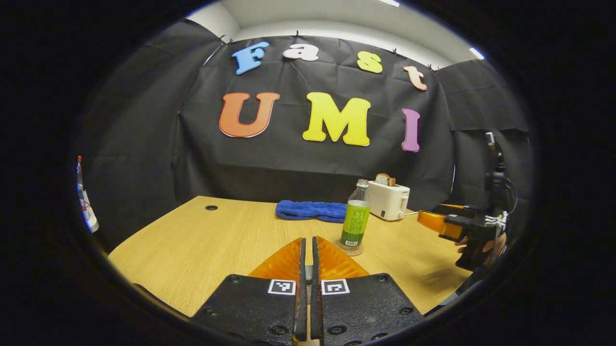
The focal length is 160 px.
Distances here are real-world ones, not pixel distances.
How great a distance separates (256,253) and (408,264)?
36.7cm

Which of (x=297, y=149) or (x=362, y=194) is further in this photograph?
(x=297, y=149)

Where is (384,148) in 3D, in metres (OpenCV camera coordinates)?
(0.403, -0.169, 0.714)

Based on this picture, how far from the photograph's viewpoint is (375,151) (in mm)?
718

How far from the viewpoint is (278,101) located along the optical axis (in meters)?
0.687

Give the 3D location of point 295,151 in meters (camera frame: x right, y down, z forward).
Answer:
(-0.054, -0.134, 0.695)

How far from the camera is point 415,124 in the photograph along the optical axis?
69.9cm

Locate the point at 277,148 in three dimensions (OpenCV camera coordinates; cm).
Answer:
(-13.6, -14.7, 68.6)

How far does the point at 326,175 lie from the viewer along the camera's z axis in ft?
2.323

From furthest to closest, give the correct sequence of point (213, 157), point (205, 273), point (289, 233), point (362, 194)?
1. point (213, 157)
2. point (289, 233)
3. point (362, 194)
4. point (205, 273)

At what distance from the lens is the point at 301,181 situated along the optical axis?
27.59 inches

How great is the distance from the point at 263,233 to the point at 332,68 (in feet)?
3.237

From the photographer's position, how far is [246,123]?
2.192ft

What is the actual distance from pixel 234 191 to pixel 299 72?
80.5 cm

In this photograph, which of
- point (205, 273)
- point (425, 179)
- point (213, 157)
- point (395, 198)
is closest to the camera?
point (205, 273)

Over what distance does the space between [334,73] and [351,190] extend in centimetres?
75.3

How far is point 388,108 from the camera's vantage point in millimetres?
704

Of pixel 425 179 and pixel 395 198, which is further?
pixel 425 179

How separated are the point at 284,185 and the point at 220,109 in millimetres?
578

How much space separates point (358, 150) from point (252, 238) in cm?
63.0

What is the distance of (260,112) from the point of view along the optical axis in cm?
67.8

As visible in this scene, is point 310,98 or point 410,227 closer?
point 410,227

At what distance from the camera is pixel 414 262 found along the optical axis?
0.252 metres
